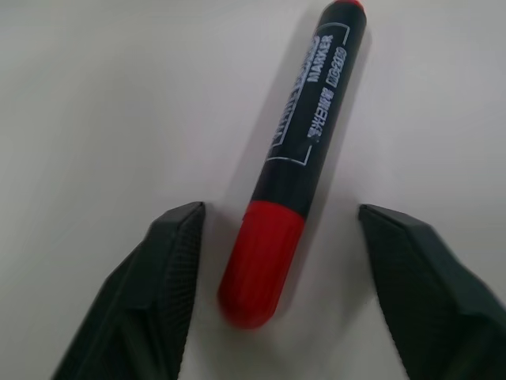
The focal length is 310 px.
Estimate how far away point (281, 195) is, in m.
0.092
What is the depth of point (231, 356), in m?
0.090
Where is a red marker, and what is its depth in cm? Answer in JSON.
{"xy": [278, 209], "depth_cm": 9.1}
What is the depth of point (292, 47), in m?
0.136
